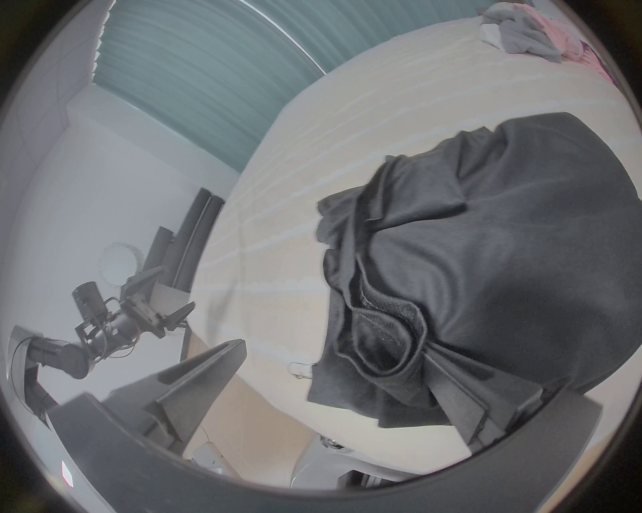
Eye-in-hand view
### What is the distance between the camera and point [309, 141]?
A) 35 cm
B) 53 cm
A

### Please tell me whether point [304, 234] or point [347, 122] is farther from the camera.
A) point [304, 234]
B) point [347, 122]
B

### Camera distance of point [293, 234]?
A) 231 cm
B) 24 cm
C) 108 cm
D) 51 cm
B

